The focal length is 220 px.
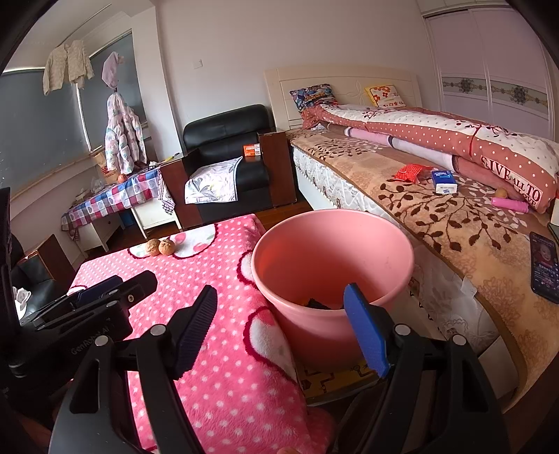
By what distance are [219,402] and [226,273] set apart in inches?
7.93

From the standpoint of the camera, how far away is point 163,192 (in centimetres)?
137.7

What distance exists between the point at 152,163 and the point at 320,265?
66.61 inches

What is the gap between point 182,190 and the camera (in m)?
1.40

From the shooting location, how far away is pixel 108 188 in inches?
55.12

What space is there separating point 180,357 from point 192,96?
224.6cm

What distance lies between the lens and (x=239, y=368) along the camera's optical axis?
18.7 cm

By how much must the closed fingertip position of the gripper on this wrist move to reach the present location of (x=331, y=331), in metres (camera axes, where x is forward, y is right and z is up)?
(0.090, 0.056, -0.078)

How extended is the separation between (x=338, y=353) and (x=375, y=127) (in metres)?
0.87

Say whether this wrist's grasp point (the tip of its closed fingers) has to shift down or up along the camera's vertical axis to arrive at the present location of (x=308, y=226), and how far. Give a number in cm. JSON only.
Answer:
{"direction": "up", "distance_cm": 4.3}

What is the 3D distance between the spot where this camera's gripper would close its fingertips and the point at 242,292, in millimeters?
165

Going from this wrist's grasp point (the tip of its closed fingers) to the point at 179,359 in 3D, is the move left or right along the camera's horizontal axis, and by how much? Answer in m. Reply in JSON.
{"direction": "left", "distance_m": 0.037}

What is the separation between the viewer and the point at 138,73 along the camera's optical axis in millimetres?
1327

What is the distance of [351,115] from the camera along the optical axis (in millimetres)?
1003

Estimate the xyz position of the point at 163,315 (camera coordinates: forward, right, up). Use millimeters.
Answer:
(268, -173, -127)

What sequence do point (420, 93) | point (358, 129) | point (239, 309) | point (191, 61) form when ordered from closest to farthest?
point (239, 309) < point (358, 129) < point (191, 61) < point (420, 93)

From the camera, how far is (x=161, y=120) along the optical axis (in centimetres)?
164.4

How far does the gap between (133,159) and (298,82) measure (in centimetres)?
163.7

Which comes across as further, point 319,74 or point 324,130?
point 319,74

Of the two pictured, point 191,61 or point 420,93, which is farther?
point 420,93

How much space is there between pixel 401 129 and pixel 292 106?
1.41 m

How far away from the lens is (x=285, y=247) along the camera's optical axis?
361mm

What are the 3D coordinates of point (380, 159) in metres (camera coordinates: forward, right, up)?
(0.629, 0.331, 0.234)

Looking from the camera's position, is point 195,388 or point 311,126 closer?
point 195,388

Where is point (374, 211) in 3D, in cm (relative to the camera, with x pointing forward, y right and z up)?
(55.8, 25.9, 5.2)

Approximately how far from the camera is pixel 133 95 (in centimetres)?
146.3

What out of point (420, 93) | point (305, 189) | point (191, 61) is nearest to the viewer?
point (305, 189)
